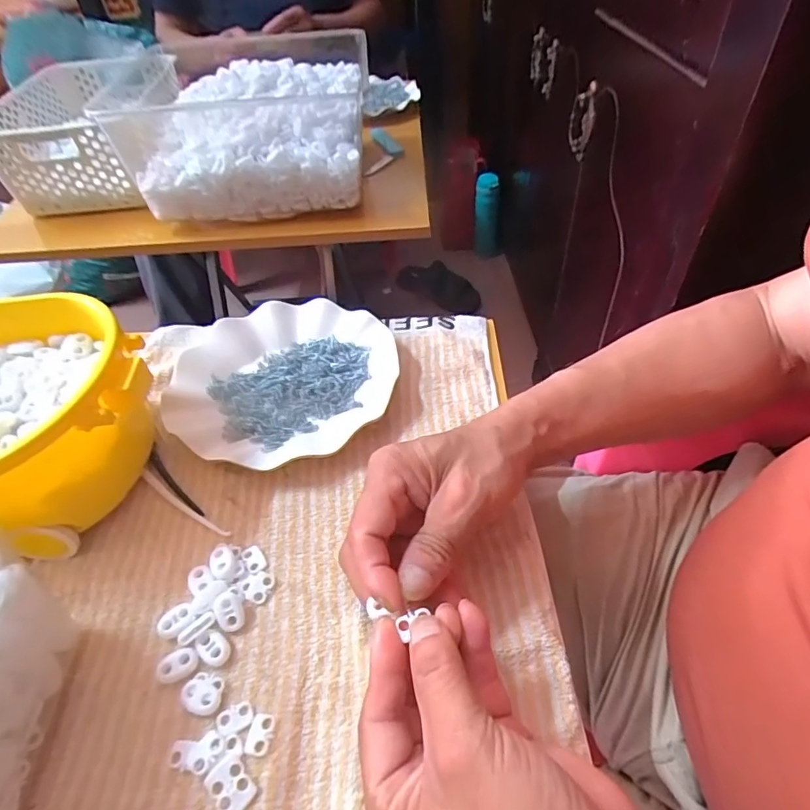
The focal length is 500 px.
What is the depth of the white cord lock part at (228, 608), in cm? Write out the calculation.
Opposite edges: (229, 589), (229, 633)
Physical span ≈ 2.6 cm
Span in pixels = 633 − 589 = 44 px
Depth = focal length × physical span ÷ span in pixels = 500 × 2.6 ÷ 44 = 29.5 cm
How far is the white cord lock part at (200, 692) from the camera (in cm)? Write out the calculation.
Opposite edges: (202, 672), (202, 717)
Physical span ≈ 2.4 cm
Span in pixels = 717 − 672 = 45 px
Depth = focal length × physical span ÷ span in pixels = 500 × 2.4 ÷ 45 = 26.7 cm
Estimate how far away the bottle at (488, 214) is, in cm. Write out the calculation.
Opposite edges: (487, 171), (486, 257)
Physical span ≈ 24.2 cm
Span in pixels = √((487 − 486)² + (257 − 171)²) = 86 px
Depth = focal length × physical span ÷ span in pixels = 500 × 24.2 ÷ 86 = 140.7 cm
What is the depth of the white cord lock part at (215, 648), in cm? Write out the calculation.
Opposite edges: (200, 636), (226, 662)
Physical span ≈ 2.1 cm
Span in pixels = √((226 − 200)² + (662 − 636)²) = 37 px
Depth = focal length × physical span ÷ span in pixels = 500 × 2.1 ÷ 37 = 28.4 cm
